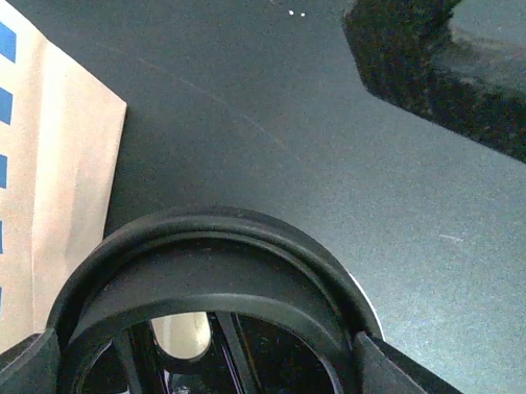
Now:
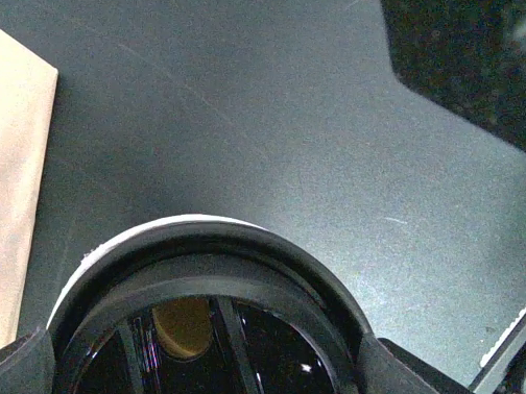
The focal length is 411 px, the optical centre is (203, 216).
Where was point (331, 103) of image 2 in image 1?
[380, 125]
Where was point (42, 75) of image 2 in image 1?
[114, 107]
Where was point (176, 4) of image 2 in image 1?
[232, 42]
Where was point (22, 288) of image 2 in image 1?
hidden
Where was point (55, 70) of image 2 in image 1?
[124, 103]
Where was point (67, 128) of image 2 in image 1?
[133, 154]
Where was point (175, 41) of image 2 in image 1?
[231, 74]
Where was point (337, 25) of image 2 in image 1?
hidden
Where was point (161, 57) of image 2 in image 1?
[218, 89]
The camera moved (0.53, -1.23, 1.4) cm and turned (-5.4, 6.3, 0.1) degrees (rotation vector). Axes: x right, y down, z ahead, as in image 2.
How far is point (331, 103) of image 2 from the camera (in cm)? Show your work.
In image 1: (380, 125)
Lens distortion: small
With the camera's turn undone = (380, 125) rotated by (5.4, -6.3, -0.1) degrees = (332, 88)
Disparity in y = 88 - 103 = -15 px
Pixels from centre = 88 - 216 = -128 px
Depth = (focal length · move down - pixels from centre · move ahead) / disparity = (411 · (-1.23) - (-128) · 1.4) / (-15) = (-505.53 - (-179.2)) / (-15) = -326.33 / (-15) = 21.8 cm
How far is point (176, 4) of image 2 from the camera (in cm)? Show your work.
In image 1: (232, 42)
Lens distortion: small
With the camera's turn undone = (232, 42) rotated by (5.4, -6.3, -0.1) degrees = (187, -5)
Disparity in x = 187 - 176 = 11 px
Pixels from centre = 187 - 203 = -16 px
Depth = (focal length · move right - pixels from centre · move ahead) / disparity = (411 · 0.53 - (-16) · 1.4) / 11 = (217.83 - (-22.4)) / 11 = 240.23 / 11 = 21.8 cm
